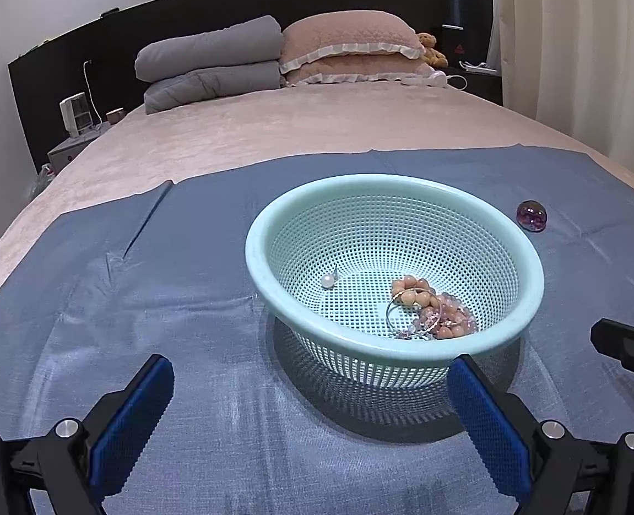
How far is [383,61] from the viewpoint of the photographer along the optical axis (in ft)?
4.228

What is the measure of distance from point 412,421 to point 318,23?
1.553m

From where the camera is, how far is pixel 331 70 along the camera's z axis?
1.305 m

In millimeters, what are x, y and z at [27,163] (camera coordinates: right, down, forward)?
(-1774, -586, 1454)

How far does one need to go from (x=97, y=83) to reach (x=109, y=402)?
78.10 inches

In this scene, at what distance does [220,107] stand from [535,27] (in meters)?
1.477

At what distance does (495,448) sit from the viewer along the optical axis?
0.071 m

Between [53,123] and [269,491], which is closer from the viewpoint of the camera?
[269,491]

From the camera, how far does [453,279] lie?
0.284 meters

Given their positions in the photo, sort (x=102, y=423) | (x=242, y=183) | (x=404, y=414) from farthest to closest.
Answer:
(x=242, y=183)
(x=404, y=414)
(x=102, y=423)

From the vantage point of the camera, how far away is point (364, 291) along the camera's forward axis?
0.935 ft

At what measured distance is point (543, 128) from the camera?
76.4cm

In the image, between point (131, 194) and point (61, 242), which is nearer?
point (61, 242)

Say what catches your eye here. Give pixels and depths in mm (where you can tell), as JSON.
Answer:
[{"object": "blue cloth", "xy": [211, 455], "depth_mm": 181}, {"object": "curtain", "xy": [613, 42]}, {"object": "purple iridescent dome", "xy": [533, 216], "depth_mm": 355}, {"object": "mint green perforated basket", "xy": [395, 204], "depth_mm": 303}, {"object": "peach bead bracelet", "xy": [420, 292]}, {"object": "bed", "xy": [310, 135], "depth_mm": 658}]

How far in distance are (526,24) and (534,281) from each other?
1.701 m

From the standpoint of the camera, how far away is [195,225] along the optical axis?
1.313ft

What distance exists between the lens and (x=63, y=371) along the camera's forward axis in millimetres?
223

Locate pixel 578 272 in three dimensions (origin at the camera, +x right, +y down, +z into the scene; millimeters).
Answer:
(286, 16, 290)
